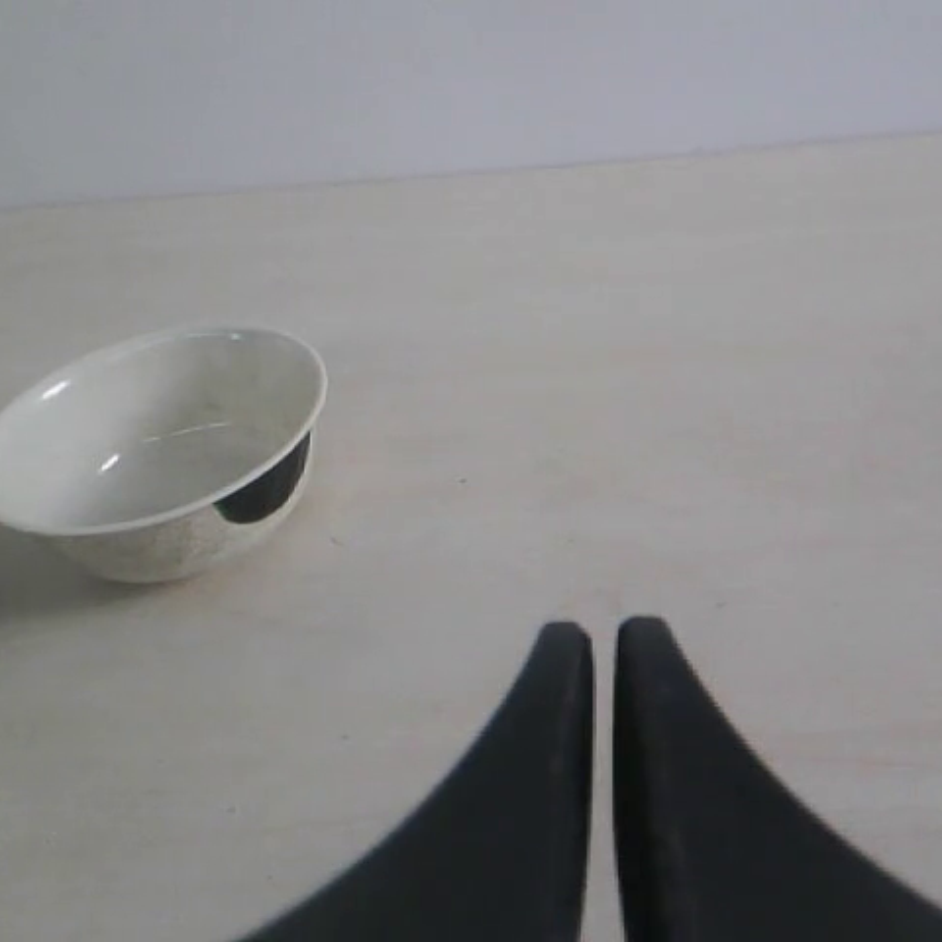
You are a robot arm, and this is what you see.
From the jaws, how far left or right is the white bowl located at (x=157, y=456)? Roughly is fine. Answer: Roughly 185 mm to the left for the white bowl.
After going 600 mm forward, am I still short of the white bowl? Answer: no
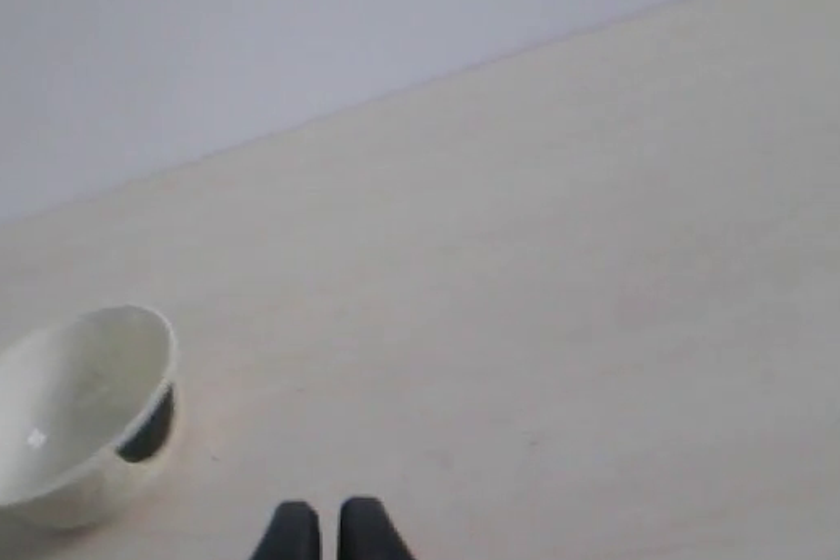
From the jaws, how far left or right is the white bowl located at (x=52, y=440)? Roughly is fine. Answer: Roughly 144 mm to the left for the white bowl.
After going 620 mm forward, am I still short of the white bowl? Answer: no
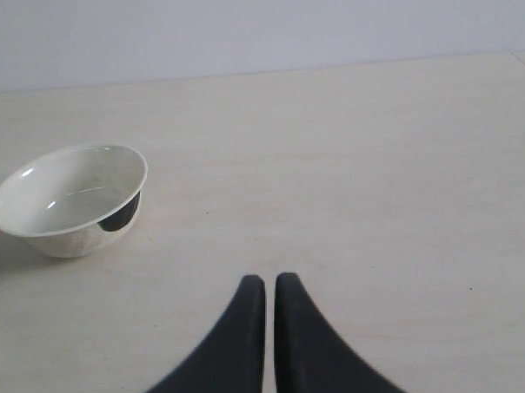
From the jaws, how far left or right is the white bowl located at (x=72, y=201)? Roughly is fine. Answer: Roughly 185 mm to the left for the white bowl.
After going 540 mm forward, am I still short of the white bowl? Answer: no
